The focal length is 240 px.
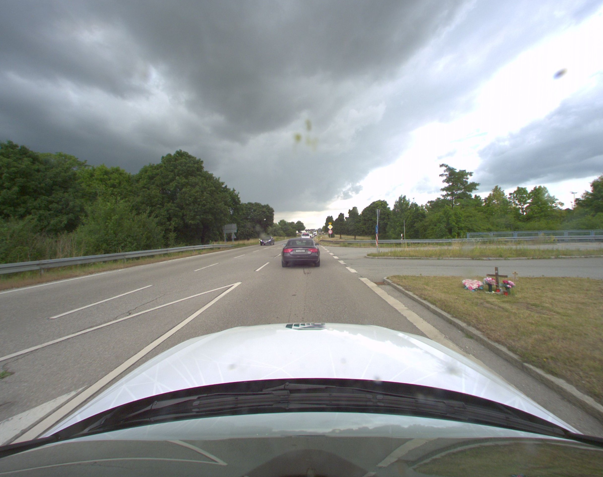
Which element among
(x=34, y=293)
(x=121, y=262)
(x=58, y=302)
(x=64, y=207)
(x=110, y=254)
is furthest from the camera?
(x=64, y=207)

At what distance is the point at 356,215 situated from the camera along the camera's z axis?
73.5m

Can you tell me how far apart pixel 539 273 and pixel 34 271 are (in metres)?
18.2

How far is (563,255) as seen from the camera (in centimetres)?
1369

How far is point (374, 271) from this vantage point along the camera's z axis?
9765 millimetres

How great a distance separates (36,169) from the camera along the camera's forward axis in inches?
792

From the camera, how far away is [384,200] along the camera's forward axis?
55.5 metres

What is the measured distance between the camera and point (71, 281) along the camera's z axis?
863cm

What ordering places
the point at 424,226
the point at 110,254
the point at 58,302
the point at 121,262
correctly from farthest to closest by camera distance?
the point at 424,226
the point at 121,262
the point at 110,254
the point at 58,302

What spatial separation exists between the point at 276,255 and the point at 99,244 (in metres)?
10.7

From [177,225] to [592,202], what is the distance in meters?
52.9

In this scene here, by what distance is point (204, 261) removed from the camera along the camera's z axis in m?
14.8

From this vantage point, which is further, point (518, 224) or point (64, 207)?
point (518, 224)

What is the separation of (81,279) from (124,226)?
6884mm

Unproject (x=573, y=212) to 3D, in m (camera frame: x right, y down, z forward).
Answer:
(45.81, -4.28, 40.35)

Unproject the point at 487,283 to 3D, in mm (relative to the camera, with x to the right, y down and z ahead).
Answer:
(4534, 1066, 5890)

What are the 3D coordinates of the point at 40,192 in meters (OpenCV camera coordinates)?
(-22.43, -3.90, 20.66)

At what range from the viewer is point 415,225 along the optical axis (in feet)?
107

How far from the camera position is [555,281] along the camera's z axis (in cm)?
666

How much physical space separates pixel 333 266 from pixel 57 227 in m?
23.6

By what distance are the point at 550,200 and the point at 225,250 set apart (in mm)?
53475

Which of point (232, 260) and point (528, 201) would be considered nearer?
point (232, 260)
